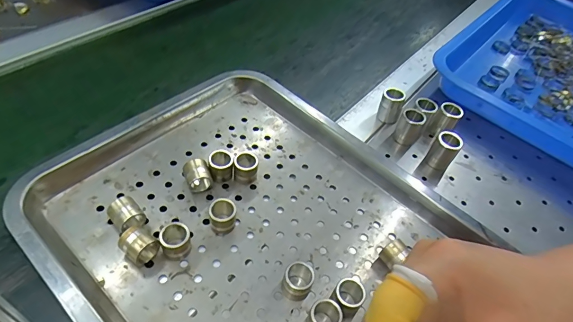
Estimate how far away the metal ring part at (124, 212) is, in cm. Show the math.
Opposite edges: (120, 197), (141, 226)
True size ≈ 2.7 cm
Size in the image = √((141 − 120)² + (226 − 197)²) = 36 px
Focal length ≈ 370 px
Depth = focal length × true size ÷ size in the image = 370 × 2.7 ÷ 36 = 27.8 cm
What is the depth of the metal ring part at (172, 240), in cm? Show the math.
Opposite edges: (174, 222), (174, 259)
True size ≈ 2.6 cm
Size in the image = 259 − 222 = 37 px
Depth = focal length × true size ÷ size in the image = 370 × 2.6 ÷ 37 = 26.0 cm
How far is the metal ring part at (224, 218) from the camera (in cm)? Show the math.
Opposite edges: (222, 198), (222, 234)
True size ≈ 2.7 cm
Size in the image = 234 − 198 = 36 px
Depth = focal length × true size ÷ size in the image = 370 × 2.7 ÷ 36 = 27.8 cm
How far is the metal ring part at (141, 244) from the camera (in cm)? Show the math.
Opposite edges: (126, 229), (151, 259)
True size ≈ 2.7 cm
Size in the image = √((151 − 126)² + (259 − 229)²) = 39 px
Depth = focal length × true size ÷ size in the image = 370 × 2.7 ÷ 39 = 25.6 cm
